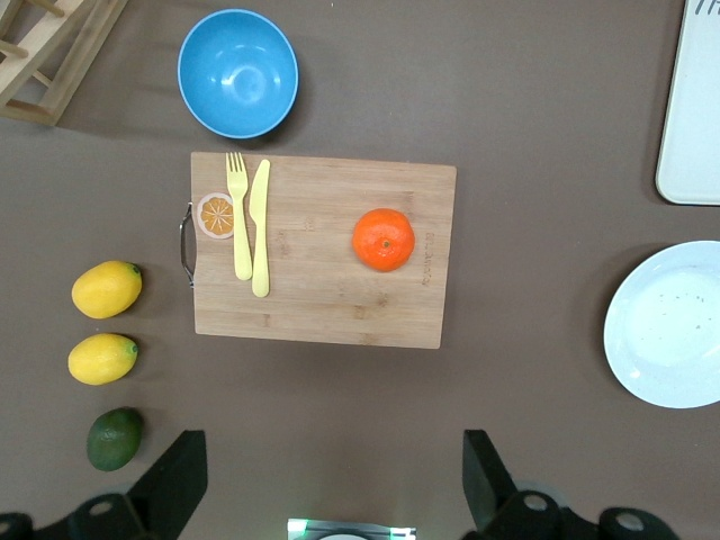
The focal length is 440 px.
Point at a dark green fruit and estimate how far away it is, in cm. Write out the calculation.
Pixel: (114, 438)
Opposite edges: (115, 408), (115, 469)
Apparent span = 469 − 408 = 61 px
True span ≈ 7.7 cm
Depth = focal length × true span / apparent span = 440 × 7.7 / 61 = 55.5 cm
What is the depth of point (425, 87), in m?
0.529
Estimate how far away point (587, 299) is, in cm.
57.7
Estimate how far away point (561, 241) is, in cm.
56.3
